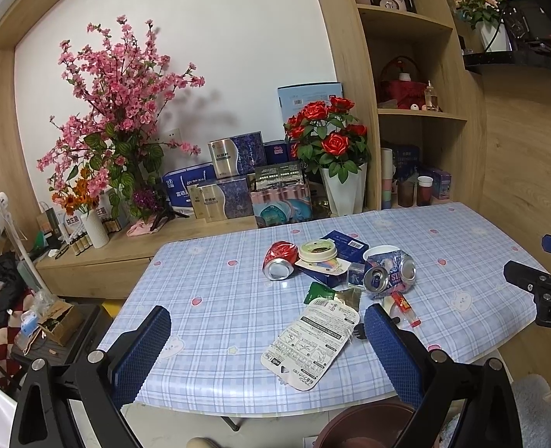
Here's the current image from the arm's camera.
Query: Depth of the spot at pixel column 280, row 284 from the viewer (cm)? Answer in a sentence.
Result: The estimated depth of the spot at pixel column 280, row 284 from the camera is 53.5 cm.
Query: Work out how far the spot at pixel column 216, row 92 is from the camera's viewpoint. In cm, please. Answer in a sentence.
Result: The range from the camera to the spot at pixel column 216, row 92 is 95.5 cm.
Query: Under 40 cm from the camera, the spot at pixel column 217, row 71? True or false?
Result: False.
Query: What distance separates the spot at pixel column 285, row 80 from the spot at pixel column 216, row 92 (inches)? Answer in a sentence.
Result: Between the spot at pixel column 285, row 80 and the spot at pixel column 216, row 92, the distance is 12.4 in.
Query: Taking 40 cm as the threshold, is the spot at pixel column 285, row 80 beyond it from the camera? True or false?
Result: True.
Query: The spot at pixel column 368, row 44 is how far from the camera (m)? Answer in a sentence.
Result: The range from the camera to the spot at pixel column 368, row 44 is 0.791 m.
